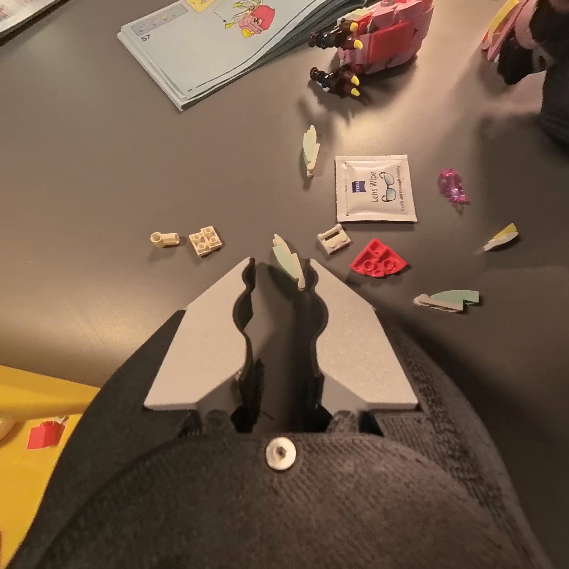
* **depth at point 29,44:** 238 mm.
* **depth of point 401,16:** 172 mm.
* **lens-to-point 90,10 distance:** 250 mm.
